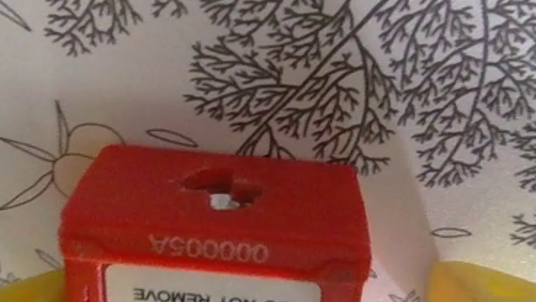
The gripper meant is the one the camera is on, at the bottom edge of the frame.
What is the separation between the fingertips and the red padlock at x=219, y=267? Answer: ~27 millimeters
